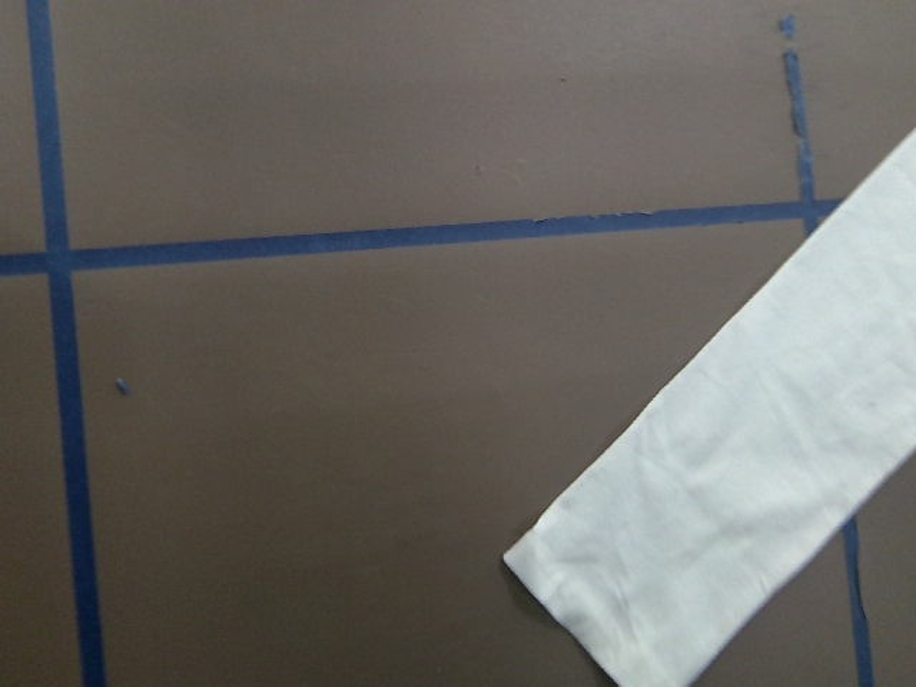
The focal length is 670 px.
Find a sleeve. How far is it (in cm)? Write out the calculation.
Location: (744, 501)
Opposite edges: (704, 347), (864, 501)
Size in pixels = √((864 - 704)² + (501 - 347)²) = 222 px
True size ≈ 11.7 cm
Distance = focal length · true size / size in pixels = 670 · 11.7 / 222 = 35.3 cm
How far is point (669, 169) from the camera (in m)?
0.331
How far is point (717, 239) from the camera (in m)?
0.334
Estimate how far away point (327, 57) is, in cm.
30.5
